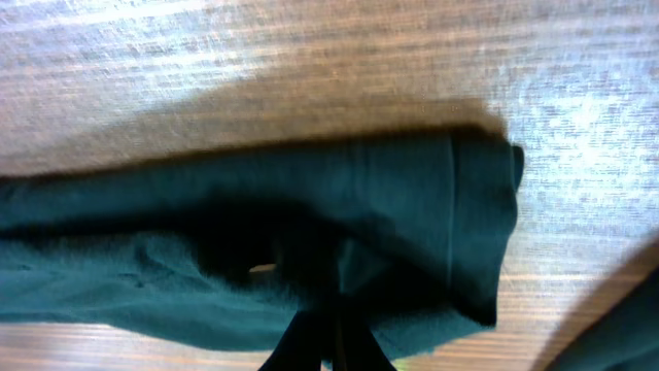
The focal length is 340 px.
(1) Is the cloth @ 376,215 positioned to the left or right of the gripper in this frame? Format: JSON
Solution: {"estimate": "right"}
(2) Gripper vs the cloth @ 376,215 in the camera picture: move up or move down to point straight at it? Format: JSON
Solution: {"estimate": "up"}
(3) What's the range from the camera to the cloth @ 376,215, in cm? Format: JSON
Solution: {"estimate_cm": 10.4}
